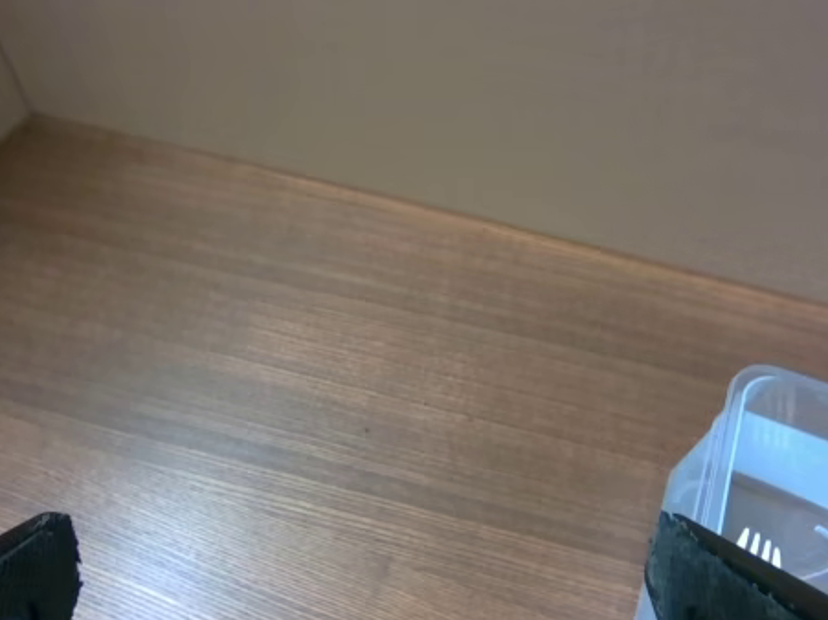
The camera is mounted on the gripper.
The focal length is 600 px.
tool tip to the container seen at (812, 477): 14 in
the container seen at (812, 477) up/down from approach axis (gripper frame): 6 in down
